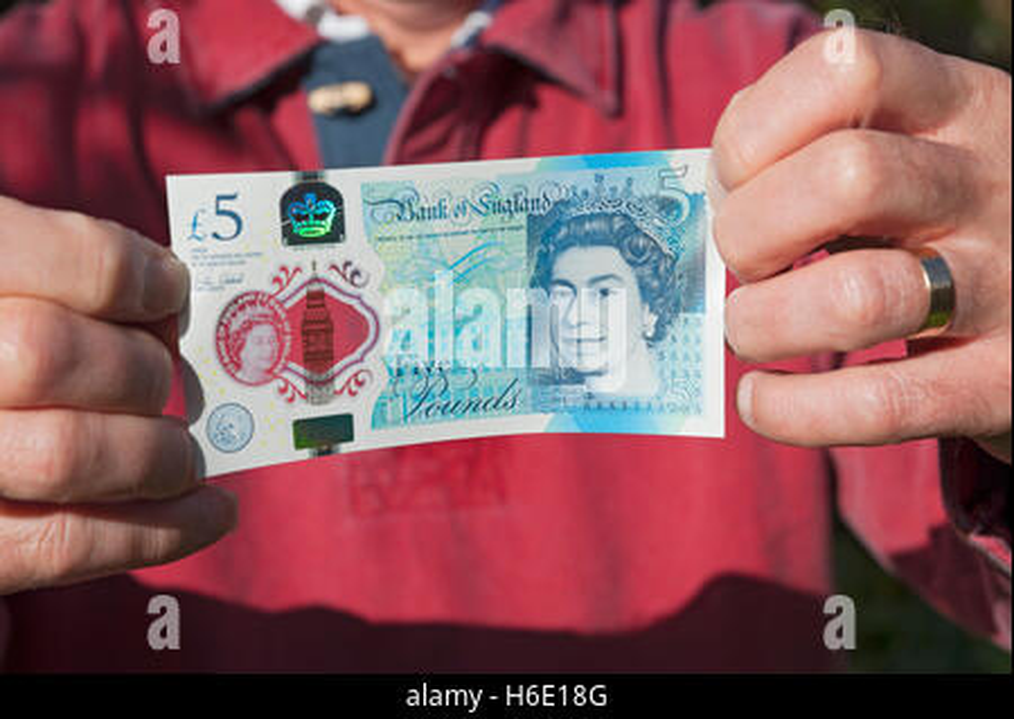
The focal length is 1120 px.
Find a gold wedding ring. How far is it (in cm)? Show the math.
Pixel: (936, 294)
Endpoints: (931, 249), (938, 334)
Size in the image = √((938 − 931)² + (334 − 249)²) = 85 px
Actual size ≈ 1.7 cm
Distance = focal length × actual size ÷ size in the image = 1120 × 1.7 ÷ 85 = 22.4 cm
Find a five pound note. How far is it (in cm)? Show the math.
Pixel: (449, 305)
Endpoints: (183, 318), (724, 282)
Size in the image = √((724 − 183)² + (318 − 282)²) = 542 px
Actual size ≈ 13.1 cm
Distance = focal length × actual size ÷ size in the image = 1120 × 13.1 ÷ 542 = 27.1 cm
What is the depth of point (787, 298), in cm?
23.3
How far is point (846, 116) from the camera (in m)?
0.229
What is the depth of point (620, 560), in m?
0.360
